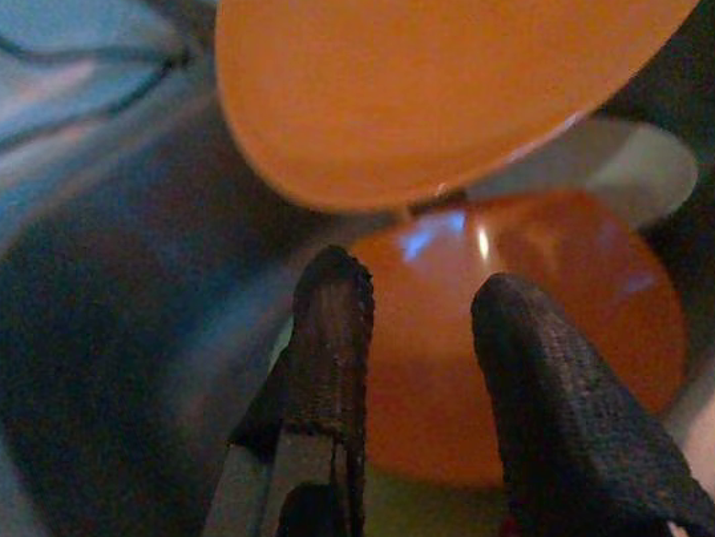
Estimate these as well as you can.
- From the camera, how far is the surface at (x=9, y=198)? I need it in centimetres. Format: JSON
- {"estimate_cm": 35.0}
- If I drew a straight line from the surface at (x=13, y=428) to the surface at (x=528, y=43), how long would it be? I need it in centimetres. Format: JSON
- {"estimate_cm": 23.2}
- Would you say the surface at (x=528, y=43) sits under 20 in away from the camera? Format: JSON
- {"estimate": true}
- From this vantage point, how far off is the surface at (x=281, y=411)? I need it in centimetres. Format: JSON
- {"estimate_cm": 6.6}
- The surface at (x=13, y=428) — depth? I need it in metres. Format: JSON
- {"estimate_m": 0.207}
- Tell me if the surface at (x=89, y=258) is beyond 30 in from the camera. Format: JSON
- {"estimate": false}
